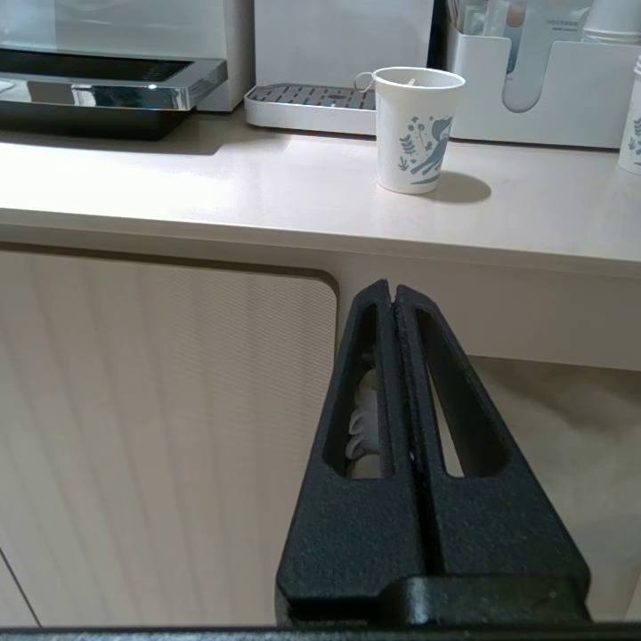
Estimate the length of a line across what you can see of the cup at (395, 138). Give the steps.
True size ≈ 10.5 cm
Opposite edges: (383, 186), (413, 68)
Size in the image = √((413 − 383)² + (186 − 68)²) = 122 px
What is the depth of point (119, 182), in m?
0.493
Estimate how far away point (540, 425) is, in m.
0.731
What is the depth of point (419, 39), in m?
0.638
